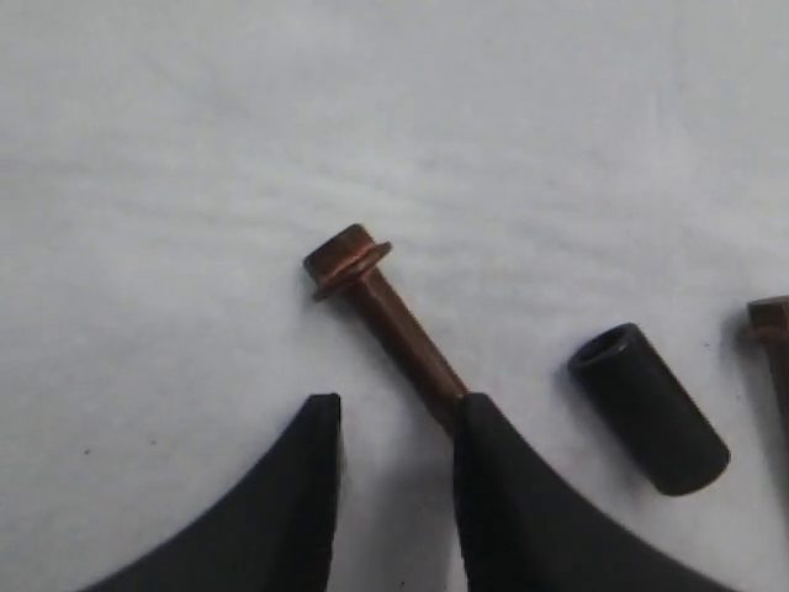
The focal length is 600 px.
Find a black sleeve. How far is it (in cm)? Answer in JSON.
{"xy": [646, 407], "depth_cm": 12.4}
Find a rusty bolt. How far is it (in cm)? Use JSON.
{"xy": [369, 304], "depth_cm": 12.2}
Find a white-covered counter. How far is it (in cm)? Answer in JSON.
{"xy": [186, 147], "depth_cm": 13.0}
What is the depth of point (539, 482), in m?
0.08
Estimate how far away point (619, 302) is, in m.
0.14
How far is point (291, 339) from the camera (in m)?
0.13
